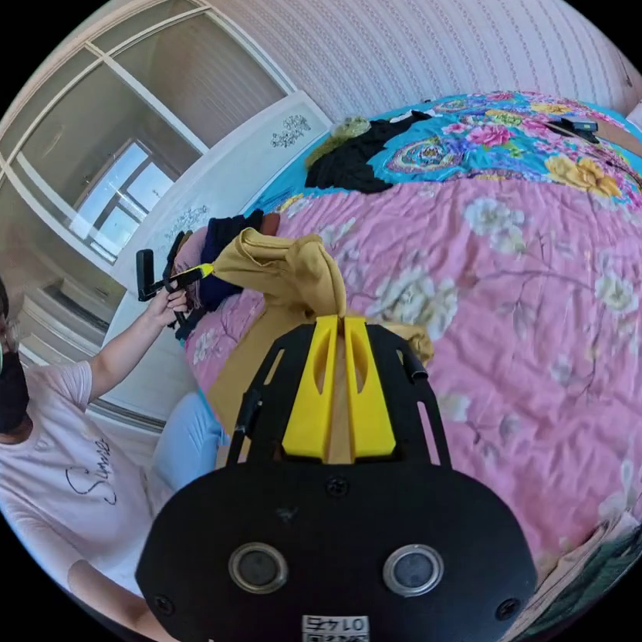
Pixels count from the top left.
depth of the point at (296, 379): 0.082 m.
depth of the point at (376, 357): 0.089 m.
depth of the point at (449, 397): 0.239 m.
